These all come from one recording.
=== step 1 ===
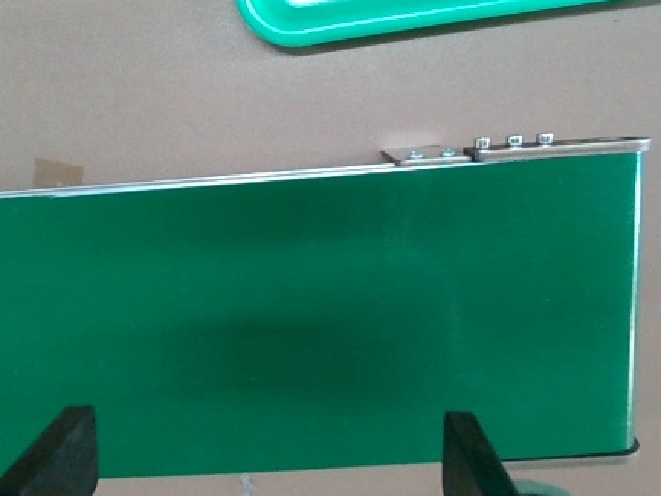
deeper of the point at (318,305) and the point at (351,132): The point at (351,132)
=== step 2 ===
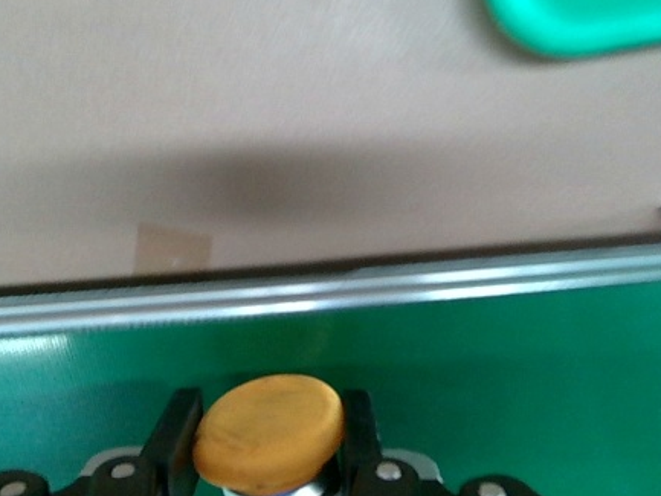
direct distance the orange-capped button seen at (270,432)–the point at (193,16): 149 millimetres
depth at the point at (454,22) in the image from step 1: 296 millimetres
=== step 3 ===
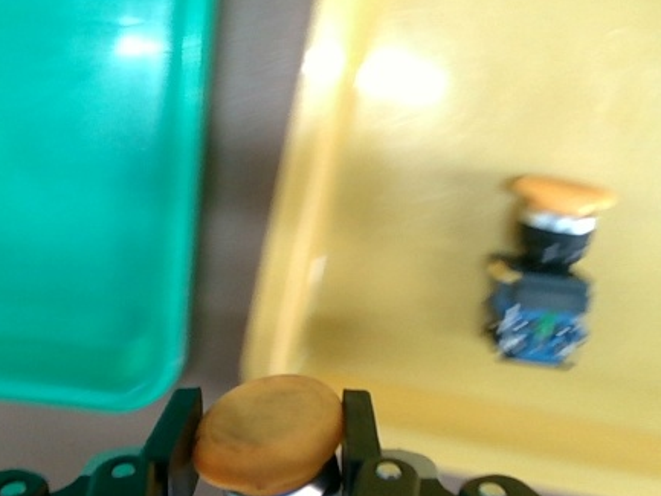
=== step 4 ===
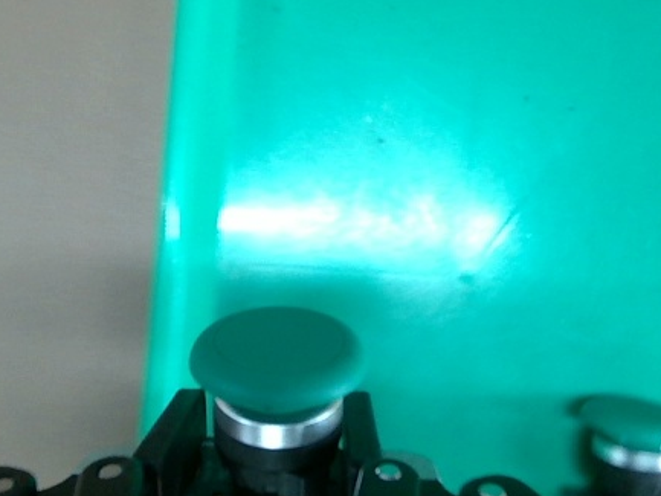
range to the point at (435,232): 252 millimetres
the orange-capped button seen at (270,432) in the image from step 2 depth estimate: 138 millimetres
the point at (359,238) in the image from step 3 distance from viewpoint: 270 millimetres
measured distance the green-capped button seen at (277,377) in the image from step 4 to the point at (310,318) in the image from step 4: 26 millimetres
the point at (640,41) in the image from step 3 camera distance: 256 millimetres
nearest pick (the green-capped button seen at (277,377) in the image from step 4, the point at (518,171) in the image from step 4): The green-capped button seen at (277,377) in the image from step 4
